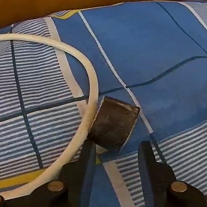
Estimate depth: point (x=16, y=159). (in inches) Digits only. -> 4.7
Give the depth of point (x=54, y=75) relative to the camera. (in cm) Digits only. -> 15.8
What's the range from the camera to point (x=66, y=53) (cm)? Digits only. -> 17.2
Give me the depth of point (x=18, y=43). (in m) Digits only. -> 0.169
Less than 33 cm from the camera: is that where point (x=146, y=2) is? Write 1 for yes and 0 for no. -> 1
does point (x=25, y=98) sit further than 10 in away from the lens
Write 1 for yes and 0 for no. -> 0
